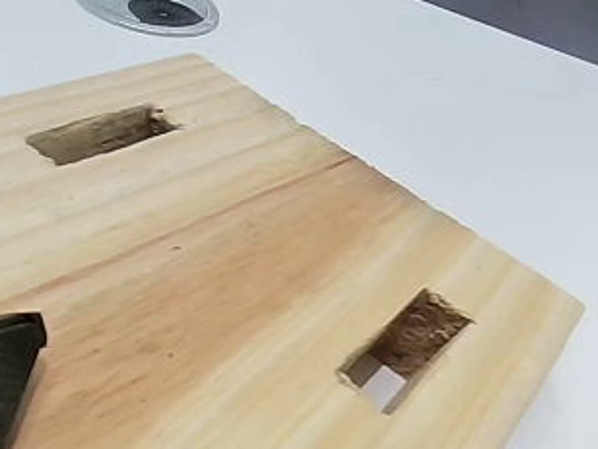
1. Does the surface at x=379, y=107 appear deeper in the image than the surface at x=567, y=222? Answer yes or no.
Yes.
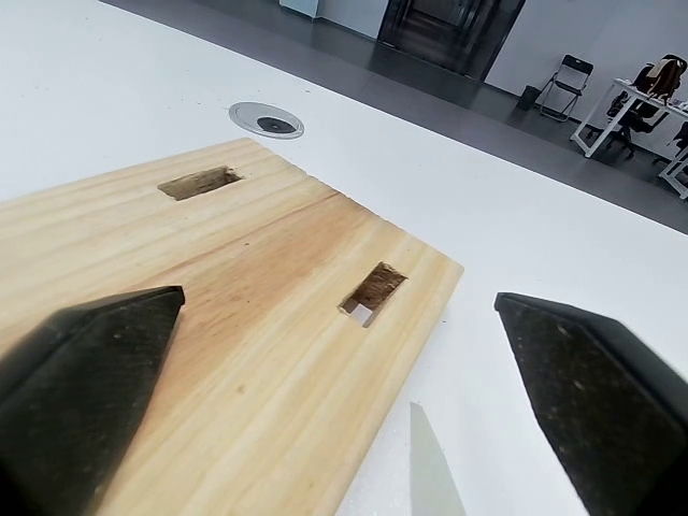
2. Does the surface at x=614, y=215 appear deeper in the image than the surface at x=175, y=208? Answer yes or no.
Yes.
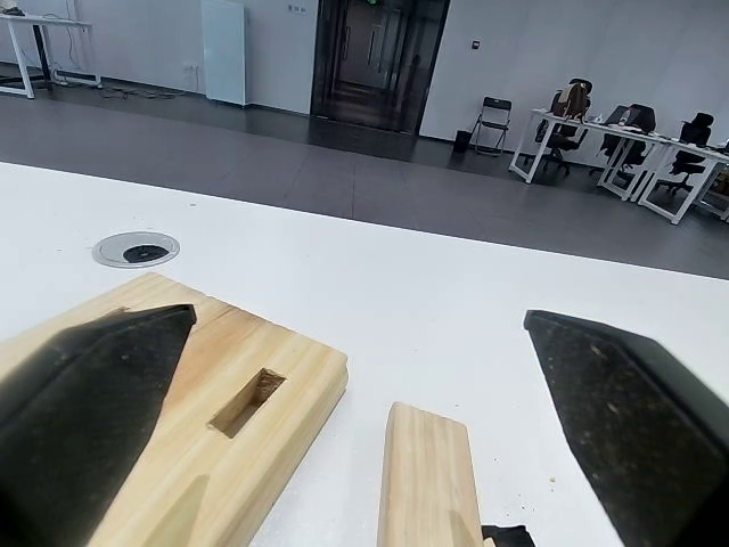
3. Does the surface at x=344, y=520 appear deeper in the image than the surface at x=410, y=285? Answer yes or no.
No.
